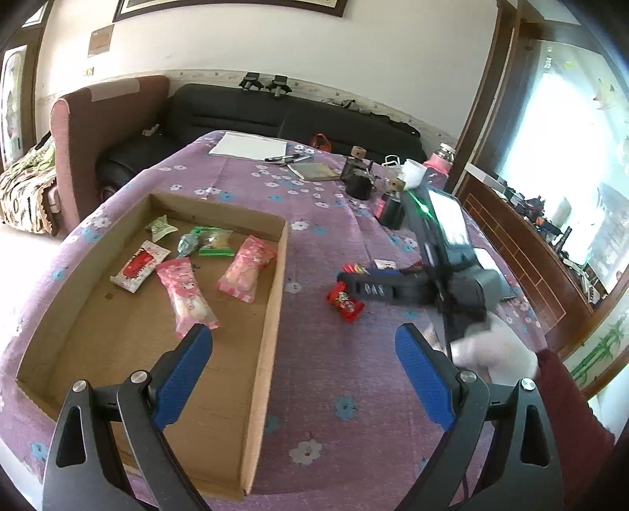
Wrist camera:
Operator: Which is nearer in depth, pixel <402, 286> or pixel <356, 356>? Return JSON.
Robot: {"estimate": "pixel <402, 286>"}
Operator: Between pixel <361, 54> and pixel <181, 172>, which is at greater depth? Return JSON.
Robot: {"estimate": "pixel <361, 54>"}
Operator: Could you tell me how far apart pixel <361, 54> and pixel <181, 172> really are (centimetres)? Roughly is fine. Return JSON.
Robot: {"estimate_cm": 163}
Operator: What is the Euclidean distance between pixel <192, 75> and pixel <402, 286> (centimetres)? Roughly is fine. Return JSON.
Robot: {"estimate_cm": 195}
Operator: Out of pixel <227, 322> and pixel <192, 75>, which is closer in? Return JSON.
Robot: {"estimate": "pixel <227, 322>"}
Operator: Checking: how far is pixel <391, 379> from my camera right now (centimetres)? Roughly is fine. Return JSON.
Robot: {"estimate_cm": 21}
